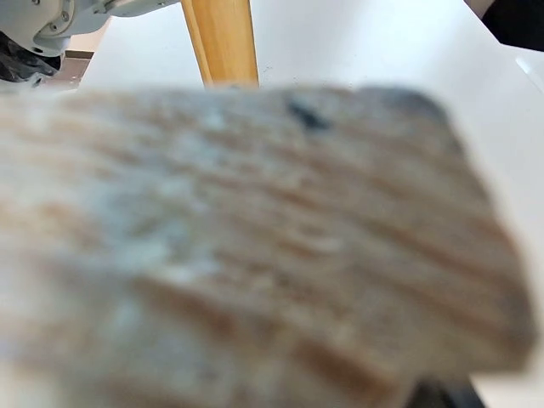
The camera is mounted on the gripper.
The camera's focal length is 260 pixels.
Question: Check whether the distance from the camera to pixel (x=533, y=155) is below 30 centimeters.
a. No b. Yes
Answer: a

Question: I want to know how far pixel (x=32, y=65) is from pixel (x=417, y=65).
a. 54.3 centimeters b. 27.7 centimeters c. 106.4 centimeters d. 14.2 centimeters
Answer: a

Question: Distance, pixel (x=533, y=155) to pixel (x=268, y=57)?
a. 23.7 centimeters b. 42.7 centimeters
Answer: b

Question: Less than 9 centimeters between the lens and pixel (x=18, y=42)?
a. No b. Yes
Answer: a

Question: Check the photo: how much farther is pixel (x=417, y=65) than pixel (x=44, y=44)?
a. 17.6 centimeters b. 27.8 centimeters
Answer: b

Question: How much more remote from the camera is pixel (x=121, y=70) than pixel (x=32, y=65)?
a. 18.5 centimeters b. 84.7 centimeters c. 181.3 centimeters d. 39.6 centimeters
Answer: a

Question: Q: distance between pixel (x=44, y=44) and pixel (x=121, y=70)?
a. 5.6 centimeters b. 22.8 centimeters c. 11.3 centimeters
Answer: b

